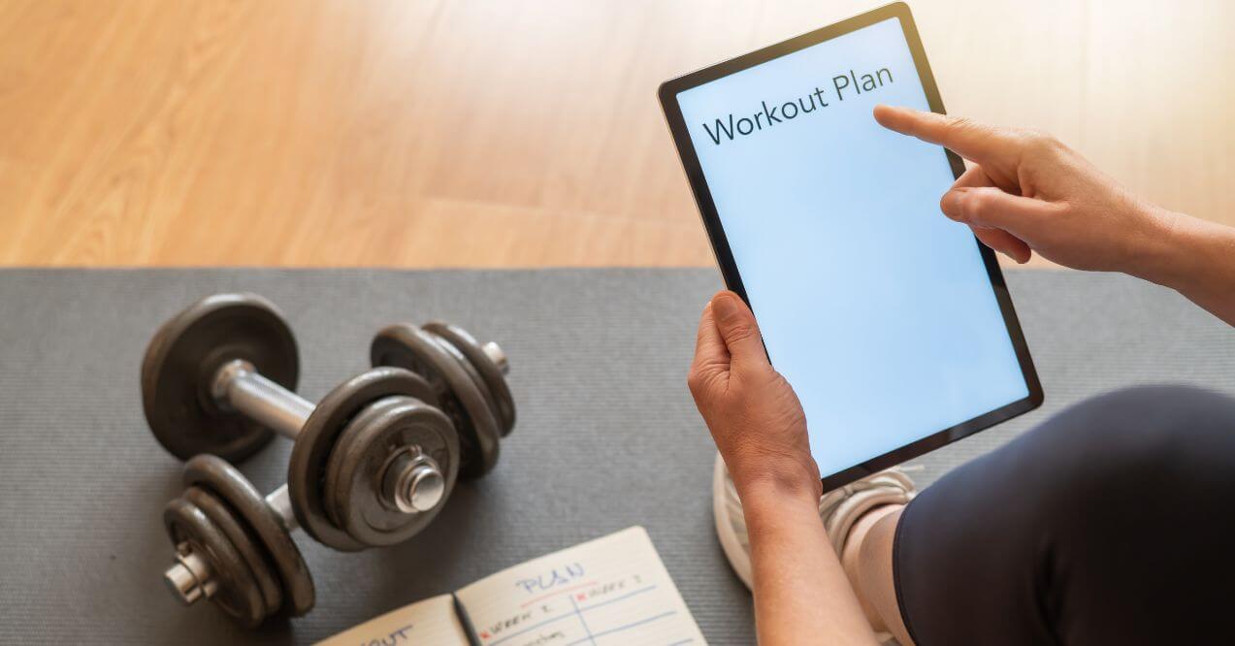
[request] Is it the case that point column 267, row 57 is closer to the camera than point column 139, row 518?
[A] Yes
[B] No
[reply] [B]
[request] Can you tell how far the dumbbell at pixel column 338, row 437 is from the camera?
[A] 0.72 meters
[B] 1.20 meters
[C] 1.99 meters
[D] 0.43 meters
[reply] [B]
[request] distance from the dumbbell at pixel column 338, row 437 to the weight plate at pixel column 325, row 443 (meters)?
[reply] 0.01 meters
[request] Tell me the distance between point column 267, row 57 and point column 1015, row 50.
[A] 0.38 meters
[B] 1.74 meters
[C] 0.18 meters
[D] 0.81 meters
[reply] [D]
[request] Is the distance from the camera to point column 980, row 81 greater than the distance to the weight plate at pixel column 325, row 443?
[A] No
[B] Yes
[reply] [B]
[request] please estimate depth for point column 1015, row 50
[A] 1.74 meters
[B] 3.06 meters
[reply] [A]
